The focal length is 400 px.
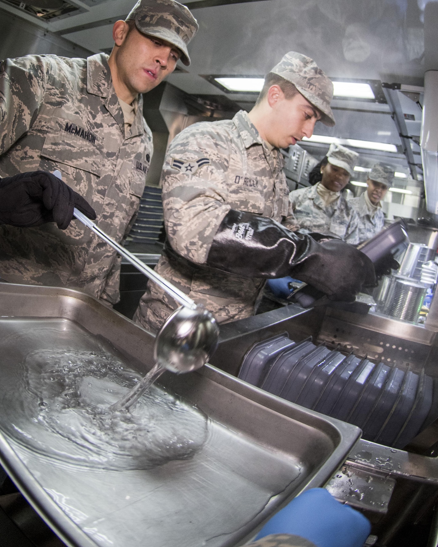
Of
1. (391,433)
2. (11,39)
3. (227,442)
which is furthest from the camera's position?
(11,39)

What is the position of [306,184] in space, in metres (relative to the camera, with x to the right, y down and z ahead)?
(1.19, -1.21, 5.44)

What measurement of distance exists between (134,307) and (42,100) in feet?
5.82

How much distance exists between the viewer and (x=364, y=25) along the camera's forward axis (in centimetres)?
193

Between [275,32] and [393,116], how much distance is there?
136 centimetres

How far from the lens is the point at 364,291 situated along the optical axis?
2.36 m

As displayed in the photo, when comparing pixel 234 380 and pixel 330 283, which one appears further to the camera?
pixel 330 283

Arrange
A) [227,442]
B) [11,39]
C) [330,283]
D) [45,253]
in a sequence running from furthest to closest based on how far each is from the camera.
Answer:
1. [11,39]
2. [45,253]
3. [330,283]
4. [227,442]

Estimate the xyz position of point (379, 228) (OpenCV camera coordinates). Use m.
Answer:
(2.06, -0.58, 5.18)

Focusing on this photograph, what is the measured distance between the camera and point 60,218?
99 centimetres

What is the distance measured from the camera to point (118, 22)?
5.41 ft

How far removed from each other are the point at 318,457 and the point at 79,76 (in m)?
1.70

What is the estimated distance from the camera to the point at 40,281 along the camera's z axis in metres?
1.68

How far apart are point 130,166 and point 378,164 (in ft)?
12.2

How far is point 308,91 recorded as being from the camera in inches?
64.2

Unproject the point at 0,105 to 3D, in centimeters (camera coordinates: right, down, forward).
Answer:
(-75, -58, 133)

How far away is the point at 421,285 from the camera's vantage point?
225 cm

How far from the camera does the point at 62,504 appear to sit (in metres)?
0.50

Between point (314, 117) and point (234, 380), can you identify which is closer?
point (234, 380)

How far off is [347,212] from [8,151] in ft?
13.3

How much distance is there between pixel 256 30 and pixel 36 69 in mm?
1294

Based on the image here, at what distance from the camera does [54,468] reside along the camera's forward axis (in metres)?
0.56

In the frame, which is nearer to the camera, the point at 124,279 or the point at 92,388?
the point at 92,388
